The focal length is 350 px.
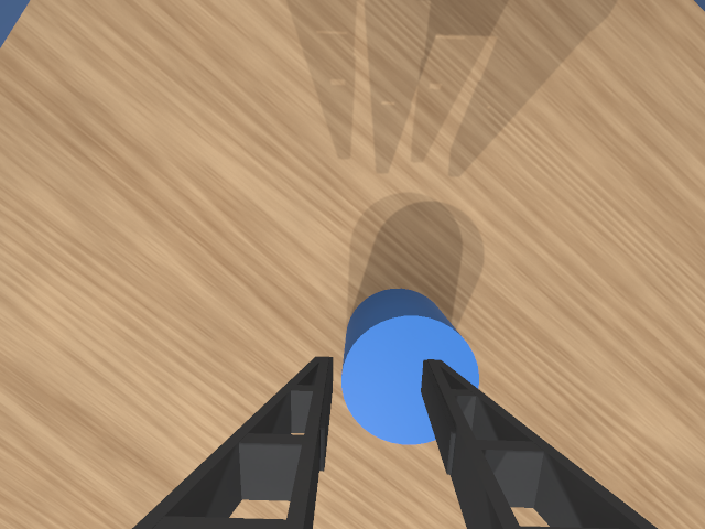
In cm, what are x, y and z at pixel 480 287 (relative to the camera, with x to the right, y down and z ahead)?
(7.5, 1.3, 20.7)

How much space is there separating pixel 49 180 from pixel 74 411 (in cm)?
14.3

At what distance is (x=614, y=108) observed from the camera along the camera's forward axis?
19.1cm

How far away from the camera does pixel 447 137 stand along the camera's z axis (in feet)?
0.640

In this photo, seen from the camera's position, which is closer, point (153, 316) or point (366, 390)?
point (366, 390)

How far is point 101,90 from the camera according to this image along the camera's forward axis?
0.639 ft

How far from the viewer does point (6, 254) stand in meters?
0.209

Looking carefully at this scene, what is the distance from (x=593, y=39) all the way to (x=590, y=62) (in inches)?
0.45

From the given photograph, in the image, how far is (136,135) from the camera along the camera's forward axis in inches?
7.79

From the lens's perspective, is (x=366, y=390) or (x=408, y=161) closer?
(x=366, y=390)

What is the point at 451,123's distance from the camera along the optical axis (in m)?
0.194

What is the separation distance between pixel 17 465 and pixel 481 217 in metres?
0.333

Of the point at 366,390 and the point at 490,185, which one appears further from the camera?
the point at 490,185

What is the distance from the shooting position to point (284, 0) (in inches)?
7.33

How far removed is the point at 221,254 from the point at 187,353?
0.066m

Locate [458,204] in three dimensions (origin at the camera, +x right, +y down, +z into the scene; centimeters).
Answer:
(6.0, -3.4, 20.0)

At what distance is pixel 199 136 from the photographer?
19.7 cm
